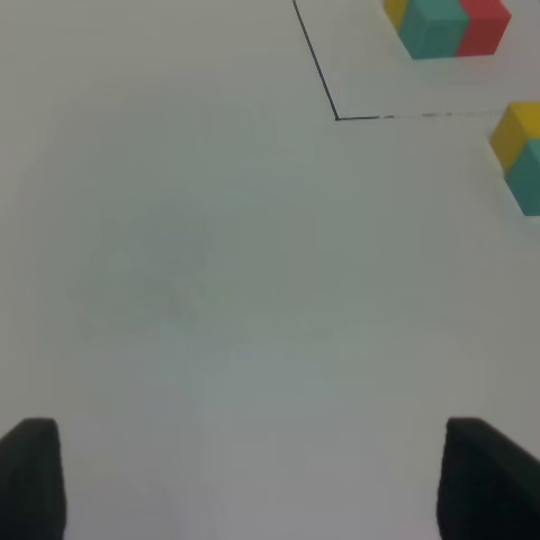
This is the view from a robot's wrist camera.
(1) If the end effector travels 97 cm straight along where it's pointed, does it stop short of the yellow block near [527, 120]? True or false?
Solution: false
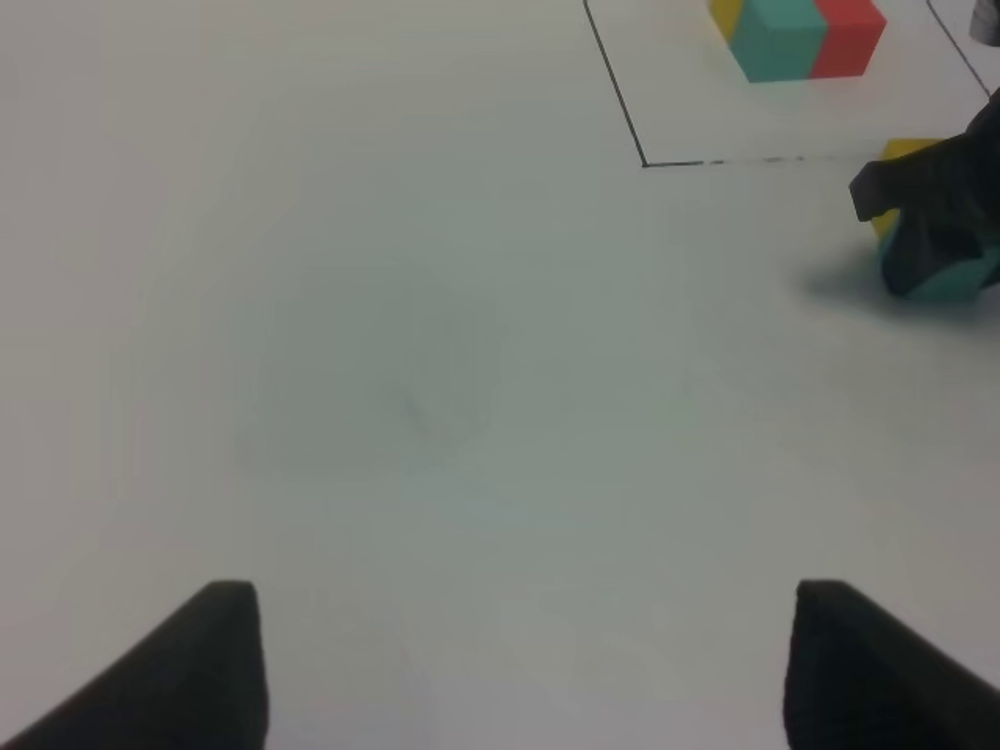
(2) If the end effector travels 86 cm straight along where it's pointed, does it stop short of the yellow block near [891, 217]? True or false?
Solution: false
